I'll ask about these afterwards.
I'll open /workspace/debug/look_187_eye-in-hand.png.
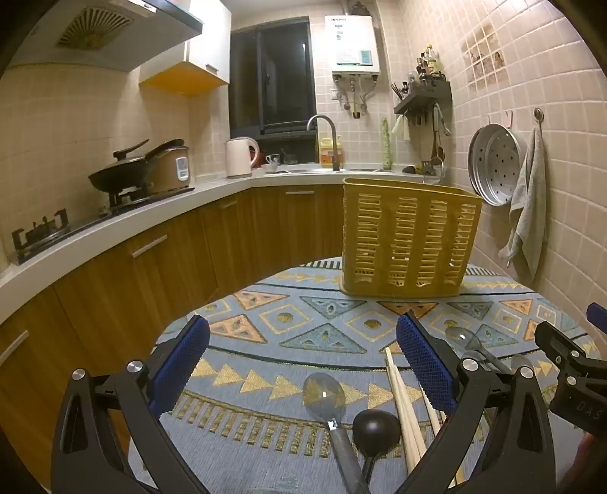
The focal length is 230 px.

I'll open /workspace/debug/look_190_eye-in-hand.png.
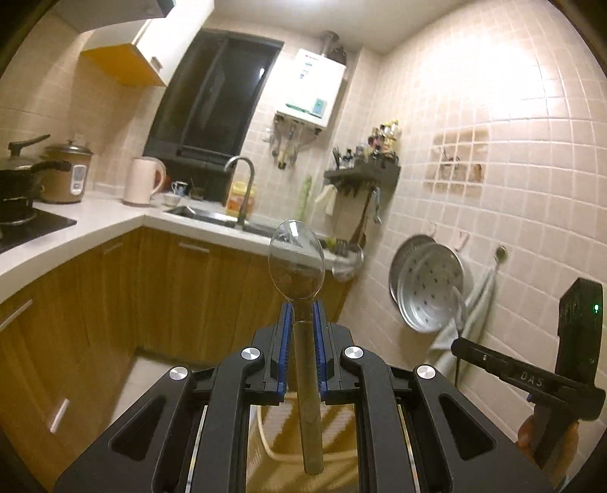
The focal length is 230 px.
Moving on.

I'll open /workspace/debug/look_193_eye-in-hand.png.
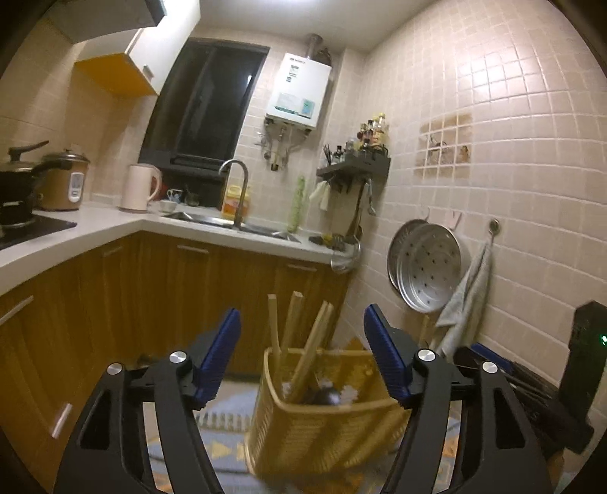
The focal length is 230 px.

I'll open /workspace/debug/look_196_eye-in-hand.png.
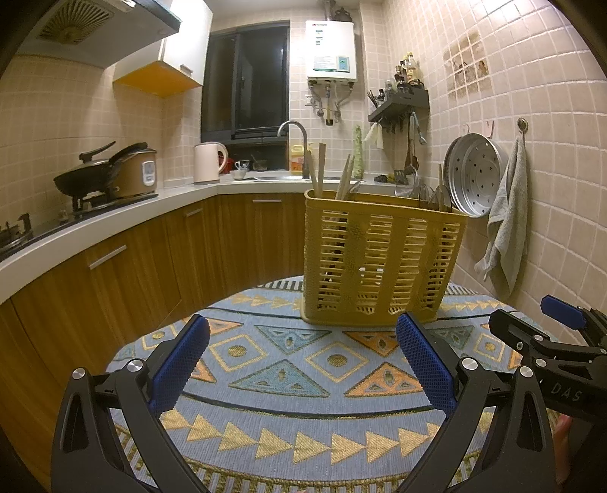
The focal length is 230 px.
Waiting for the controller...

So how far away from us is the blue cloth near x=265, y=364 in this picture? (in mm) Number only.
206
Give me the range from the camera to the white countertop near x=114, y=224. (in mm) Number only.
438
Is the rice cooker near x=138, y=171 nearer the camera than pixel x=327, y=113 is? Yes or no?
Yes
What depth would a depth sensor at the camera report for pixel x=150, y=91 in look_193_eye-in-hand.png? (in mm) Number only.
870
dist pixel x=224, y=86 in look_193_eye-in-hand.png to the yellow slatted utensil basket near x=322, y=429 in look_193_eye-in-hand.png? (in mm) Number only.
1877
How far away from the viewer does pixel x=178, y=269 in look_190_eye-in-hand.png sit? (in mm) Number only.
929
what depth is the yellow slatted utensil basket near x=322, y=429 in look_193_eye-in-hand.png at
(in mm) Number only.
138
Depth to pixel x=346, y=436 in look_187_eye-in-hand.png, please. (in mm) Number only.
130
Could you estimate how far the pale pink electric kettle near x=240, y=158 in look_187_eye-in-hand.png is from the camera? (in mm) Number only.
1241
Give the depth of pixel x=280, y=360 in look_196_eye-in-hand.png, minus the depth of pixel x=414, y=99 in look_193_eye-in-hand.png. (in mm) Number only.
-592
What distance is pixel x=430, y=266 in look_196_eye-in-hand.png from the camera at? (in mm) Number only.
238
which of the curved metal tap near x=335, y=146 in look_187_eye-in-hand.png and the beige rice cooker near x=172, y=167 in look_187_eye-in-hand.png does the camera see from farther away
curved metal tap
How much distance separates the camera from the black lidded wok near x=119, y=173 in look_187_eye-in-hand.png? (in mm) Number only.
601
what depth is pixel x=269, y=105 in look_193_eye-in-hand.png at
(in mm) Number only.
1267
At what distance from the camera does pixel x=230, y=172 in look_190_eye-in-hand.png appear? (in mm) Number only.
1430
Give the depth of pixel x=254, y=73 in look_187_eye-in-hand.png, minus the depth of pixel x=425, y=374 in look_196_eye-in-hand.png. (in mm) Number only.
1397
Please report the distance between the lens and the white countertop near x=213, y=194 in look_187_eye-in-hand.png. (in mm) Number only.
826
